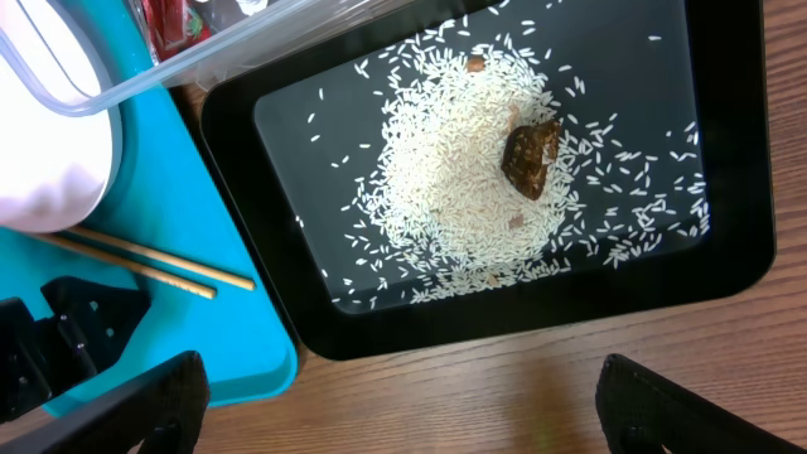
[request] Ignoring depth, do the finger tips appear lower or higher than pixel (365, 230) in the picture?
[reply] Lower.
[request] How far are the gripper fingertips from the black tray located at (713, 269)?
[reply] Roughly 22.6 centimeters.
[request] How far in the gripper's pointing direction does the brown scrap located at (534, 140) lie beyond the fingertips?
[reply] Roughly 14.4 centimeters.
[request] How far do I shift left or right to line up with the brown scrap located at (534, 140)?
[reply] 7.0 centimeters right.
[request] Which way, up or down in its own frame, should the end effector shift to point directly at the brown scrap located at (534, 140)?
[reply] Up.
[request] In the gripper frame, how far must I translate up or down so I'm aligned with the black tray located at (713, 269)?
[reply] 4.8 centimeters down.
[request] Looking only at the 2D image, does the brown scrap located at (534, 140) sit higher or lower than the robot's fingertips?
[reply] Higher.
